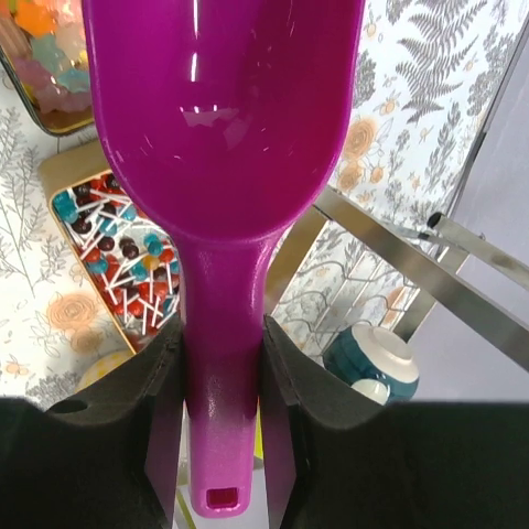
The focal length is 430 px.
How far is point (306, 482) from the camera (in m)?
0.06
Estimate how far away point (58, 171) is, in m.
0.28
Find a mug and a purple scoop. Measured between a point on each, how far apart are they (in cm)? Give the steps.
Mug: pixel (370, 353), depth: about 48.6 cm
Purple scoop: pixel (223, 96), depth: about 9.7 cm
Difference in the image plane: about 21.0 cm
Depth difference = 48.6 - 9.7 = 38.9 cm
Straight-line distance = sqrt(difference in the image plane^2 + depth difference^2) = sqrt(21.0^2 + 38.9^2) = 44.2 cm
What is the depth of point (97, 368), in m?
0.40
